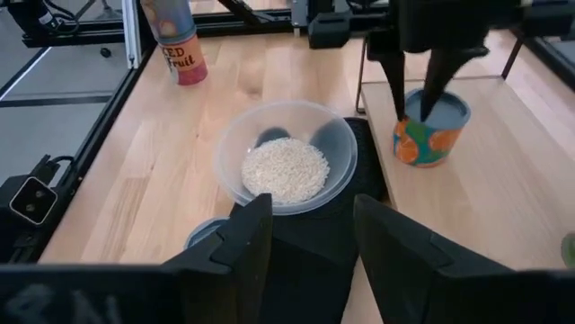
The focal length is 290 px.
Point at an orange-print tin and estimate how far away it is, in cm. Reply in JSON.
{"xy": [424, 139], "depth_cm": 28.7}
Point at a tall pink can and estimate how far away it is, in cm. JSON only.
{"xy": [174, 39], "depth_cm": 45.3}
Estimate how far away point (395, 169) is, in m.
0.314
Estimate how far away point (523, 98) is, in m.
0.441
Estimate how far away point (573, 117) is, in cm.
41.0
